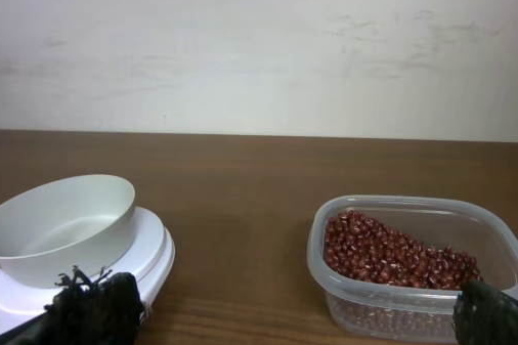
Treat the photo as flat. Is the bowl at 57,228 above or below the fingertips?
Above.
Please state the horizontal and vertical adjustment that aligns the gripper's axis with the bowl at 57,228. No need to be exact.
Left: 246 millimeters and down: 118 millimeters.
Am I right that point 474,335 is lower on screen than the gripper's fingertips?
Yes.
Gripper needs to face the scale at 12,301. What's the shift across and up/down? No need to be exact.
Left: 234 millimeters and down: 135 millimeters.
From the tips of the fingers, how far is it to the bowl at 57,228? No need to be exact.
About 339 millimeters.
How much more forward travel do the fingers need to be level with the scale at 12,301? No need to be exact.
About 125 millimeters.
